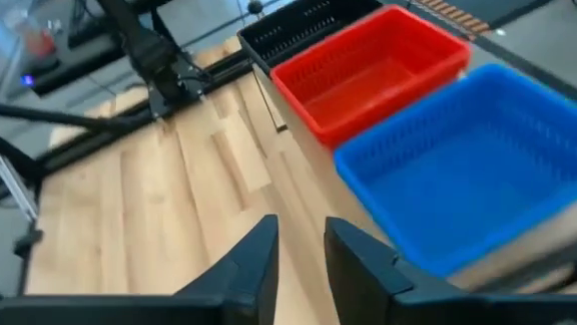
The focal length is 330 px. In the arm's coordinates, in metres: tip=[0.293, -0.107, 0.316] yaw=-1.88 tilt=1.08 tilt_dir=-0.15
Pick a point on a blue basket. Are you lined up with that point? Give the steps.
Blue basket: at (473, 164)
Spot straight below the gripper: below the picture
Gap right in the picture ≈ 0.121 m
Gap up in the picture ≈ 0.126 m
Picture right, in the arm's axes = (cos(yaw), sin(yaw)) = (cos(-1.88), sin(-1.88)) = (-0.304, -0.953)
Picture up, in the arm's axes = (-sin(yaw), cos(yaw)) = (0.953, -0.304)
Move = gap right × picture right + gap up × picture up = 0.121 × (-0.304, -0.953) + 0.126 × (0.953, -0.304) = (0.083, -0.154) m
Goal = tip + move = (0.293, -0.107) + (0.083, -0.154) = (0.376, -0.261) m
Distance to move = √(0.083² + (-0.154)²) = 0.175 m
Lined up (within 0.02 m)? 0.175 ≥ 0.02, so no
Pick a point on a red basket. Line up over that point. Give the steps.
Red basket: at (393, 57)
Spot straight below the gripper: below the picture
Gap right in the picture ≈ 0.093 m
Gap up in the picture ≈ 0.296 m
Picture right, in the arm's axes = (cos(yaw), sin(yaw)) = (cos(-1.88), sin(-1.88)) = (-0.304, -0.953)
Picture up, in the arm's axes = (-sin(yaw), cos(yaw)) = (0.953, -0.304)
Move = gap right × picture right + gap up × picture up = 0.093 × (-0.304, -0.953) + 0.296 × (0.953, -0.304) = (0.254, -0.179) m
Goal = tip + move = (0.293, -0.107) + (0.254, -0.179) = (0.547, -0.286) m
Distance to move = √(0.254² + (-0.179)²) = 0.311 m
Already lined up (within 0.02 m)? 0.311 ≥ 0.02, so no
